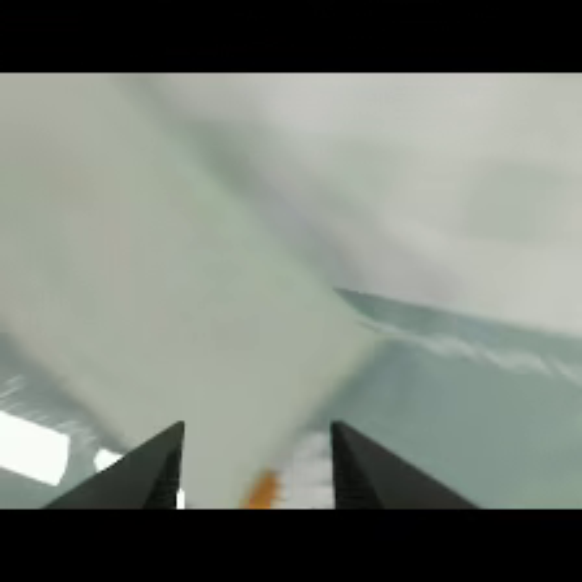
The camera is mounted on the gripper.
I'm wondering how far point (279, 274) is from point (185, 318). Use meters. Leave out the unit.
0.071

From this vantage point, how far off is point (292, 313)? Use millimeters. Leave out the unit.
348

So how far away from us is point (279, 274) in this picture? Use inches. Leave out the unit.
13.6

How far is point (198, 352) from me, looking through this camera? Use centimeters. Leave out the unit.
38.1

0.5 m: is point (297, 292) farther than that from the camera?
No.

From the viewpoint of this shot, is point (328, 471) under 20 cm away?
No.

